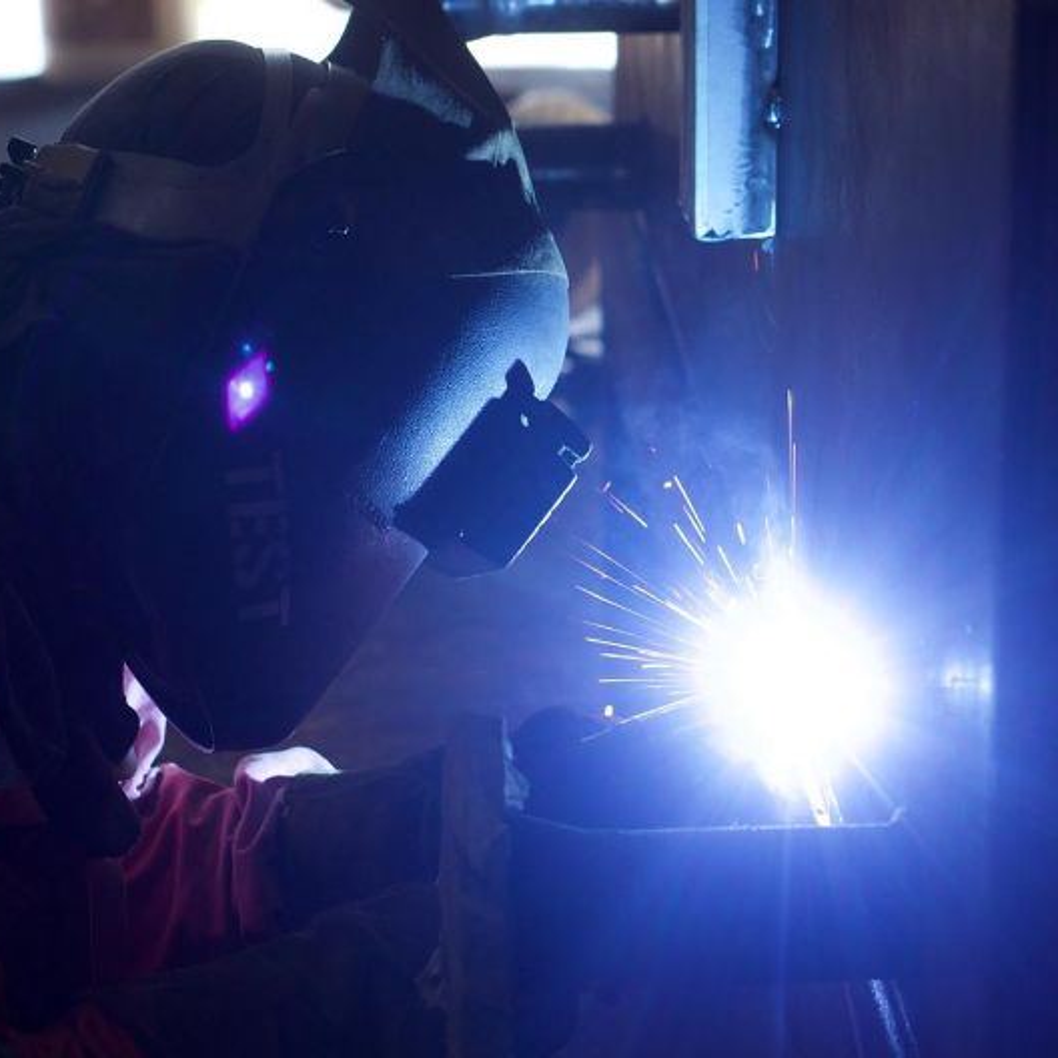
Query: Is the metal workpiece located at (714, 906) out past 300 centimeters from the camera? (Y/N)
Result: N
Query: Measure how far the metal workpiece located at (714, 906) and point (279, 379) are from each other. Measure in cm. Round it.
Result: 38 centimeters
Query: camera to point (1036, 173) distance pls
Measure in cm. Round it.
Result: 98 centimeters
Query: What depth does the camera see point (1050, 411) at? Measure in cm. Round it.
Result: 100 centimeters
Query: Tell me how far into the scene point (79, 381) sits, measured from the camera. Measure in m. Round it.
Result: 1.24 meters
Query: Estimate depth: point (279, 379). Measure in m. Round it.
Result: 1.30 meters
